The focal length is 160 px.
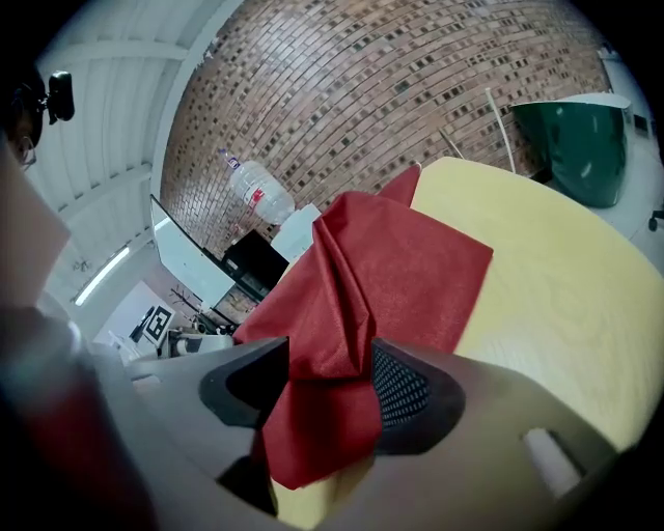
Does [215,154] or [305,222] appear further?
[215,154]

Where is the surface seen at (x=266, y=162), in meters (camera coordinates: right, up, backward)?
(-0.480, 0.750, -1.012)

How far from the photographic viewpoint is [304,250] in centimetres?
95.4

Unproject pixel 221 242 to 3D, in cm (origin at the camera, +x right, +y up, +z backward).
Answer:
(-131.0, 24.4, -166.6)

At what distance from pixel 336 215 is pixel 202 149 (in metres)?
1.620

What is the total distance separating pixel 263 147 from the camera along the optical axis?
3.096 feet

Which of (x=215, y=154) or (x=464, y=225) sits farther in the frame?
(x=215, y=154)

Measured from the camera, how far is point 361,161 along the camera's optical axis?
0.905m

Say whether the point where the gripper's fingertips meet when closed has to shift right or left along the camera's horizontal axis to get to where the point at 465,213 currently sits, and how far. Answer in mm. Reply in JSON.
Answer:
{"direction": "right", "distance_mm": 174}

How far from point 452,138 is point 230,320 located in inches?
109.99

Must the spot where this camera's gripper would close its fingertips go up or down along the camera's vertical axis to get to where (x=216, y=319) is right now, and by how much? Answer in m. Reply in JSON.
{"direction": "down", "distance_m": 1.235}

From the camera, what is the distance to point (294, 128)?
834 millimetres

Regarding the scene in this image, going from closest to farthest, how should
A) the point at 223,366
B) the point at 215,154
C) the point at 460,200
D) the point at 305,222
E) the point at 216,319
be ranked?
the point at 223,366, the point at 460,200, the point at 305,222, the point at 215,154, the point at 216,319

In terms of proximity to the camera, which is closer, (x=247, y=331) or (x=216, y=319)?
(x=247, y=331)

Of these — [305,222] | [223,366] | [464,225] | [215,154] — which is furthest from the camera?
[215,154]

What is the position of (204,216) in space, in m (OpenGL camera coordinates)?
(-1.420, 0.523, -1.465)

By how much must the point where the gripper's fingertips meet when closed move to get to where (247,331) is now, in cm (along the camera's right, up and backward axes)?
(-11.5, -4.9, -9.9)

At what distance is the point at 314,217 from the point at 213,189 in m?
1.131

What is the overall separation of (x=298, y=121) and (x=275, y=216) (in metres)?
0.649

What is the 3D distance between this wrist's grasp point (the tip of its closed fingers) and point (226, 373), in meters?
0.070

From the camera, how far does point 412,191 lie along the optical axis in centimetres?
27.9

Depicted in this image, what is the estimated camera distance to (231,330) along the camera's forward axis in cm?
321.2

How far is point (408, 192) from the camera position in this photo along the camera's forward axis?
11.15 inches

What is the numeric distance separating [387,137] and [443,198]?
896mm

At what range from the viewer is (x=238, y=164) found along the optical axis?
835 mm

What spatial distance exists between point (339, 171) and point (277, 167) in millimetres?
466

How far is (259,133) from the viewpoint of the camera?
2.873ft
